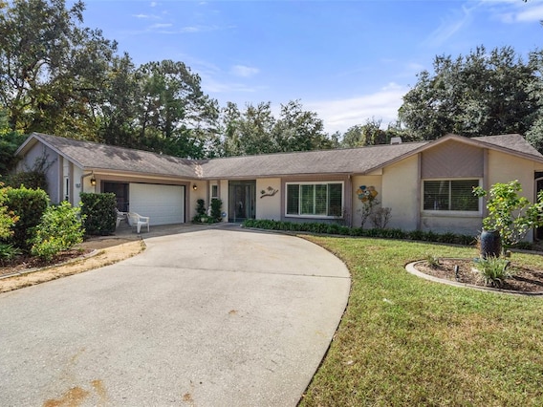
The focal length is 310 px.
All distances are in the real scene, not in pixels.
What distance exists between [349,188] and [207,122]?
23633 millimetres

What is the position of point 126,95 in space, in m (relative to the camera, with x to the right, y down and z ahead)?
(-10.77, -8.07, 22.65)

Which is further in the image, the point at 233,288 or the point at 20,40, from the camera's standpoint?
the point at 20,40

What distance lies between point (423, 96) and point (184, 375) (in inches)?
1054

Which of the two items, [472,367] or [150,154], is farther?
[150,154]

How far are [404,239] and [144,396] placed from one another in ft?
35.1

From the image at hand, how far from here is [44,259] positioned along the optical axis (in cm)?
730

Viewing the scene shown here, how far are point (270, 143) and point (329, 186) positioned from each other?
55.9ft

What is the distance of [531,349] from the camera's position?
3.28m

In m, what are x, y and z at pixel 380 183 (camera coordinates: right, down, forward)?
(4.72, -0.85, 13.19)

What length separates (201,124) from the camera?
32.9 metres

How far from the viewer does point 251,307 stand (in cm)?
463

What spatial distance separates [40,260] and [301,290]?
6.36 metres

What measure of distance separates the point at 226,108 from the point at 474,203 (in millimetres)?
28944

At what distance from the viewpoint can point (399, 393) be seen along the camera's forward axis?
2640mm

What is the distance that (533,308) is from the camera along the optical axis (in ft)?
14.3

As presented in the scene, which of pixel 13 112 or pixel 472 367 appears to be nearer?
pixel 472 367

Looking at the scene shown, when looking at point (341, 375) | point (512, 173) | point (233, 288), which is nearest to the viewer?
point (341, 375)

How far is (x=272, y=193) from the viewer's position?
1584cm

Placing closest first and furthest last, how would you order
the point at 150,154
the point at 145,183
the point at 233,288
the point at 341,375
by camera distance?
the point at 341,375
the point at 233,288
the point at 145,183
the point at 150,154

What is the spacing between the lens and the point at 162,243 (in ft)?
34.1

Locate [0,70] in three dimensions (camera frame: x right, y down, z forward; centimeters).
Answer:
(-1697, -835, 1902)

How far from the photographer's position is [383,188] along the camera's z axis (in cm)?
1276
